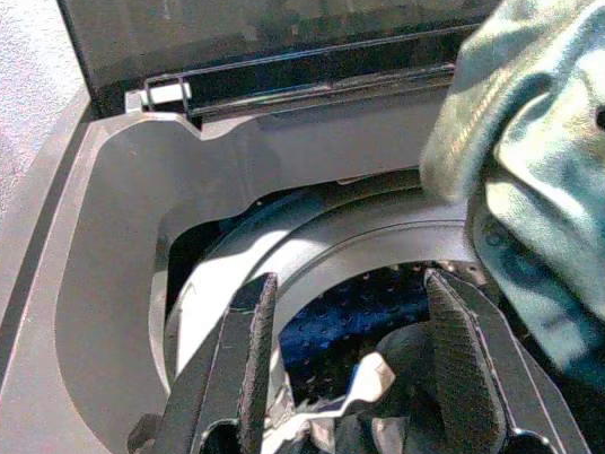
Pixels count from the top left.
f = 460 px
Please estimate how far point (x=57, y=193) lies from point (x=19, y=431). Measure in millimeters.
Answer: 122 millimeters
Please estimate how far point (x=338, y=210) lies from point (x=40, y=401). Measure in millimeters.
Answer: 320 millimeters
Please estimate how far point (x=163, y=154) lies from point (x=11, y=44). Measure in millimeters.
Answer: 278 millimeters
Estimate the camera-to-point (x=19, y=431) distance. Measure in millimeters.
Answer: 127 millimeters
